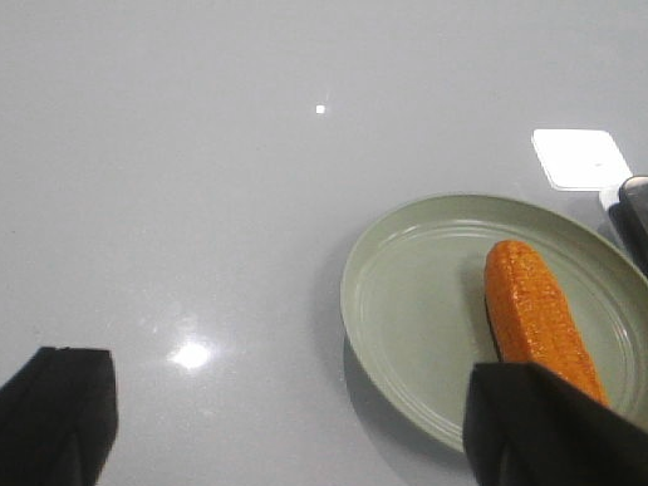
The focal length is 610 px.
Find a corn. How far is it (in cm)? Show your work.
Position in the image: (531, 322)
Opposite edges: (497, 346), (570, 315)
Size in the image = √((570 - 497)² + (346 - 315)²) = 79 px
Physical size ≈ 4.2 cm
Distance = focal length × physical size / size in the image = 610 × 4.2 / 79 = 32.4 cm
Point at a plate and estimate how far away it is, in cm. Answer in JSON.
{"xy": [412, 284], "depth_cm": 39.5}
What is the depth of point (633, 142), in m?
0.519
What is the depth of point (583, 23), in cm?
64.4
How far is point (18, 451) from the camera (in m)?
0.081
